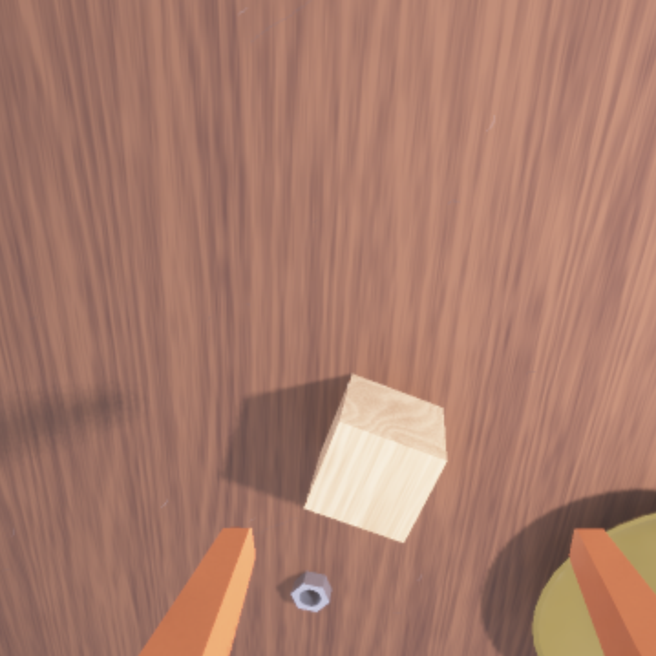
Quick one: depth of the block at (379, 459)?

22.5 centimeters

What's the camera's distance to the nut at (311, 598)?

31.3 centimeters

Depth-wise, the spot at (253, 512) or the spot at (655, 183): which comes first?

the spot at (655, 183)

Depth to the spot at (492, 470), please.

27.2 centimeters

Along the viewing direction, how far away is the spot at (625, 61)?

20.7 centimeters

Where along the depth axis is the spot at (516, 77), counting from the camera?

21.5 centimeters

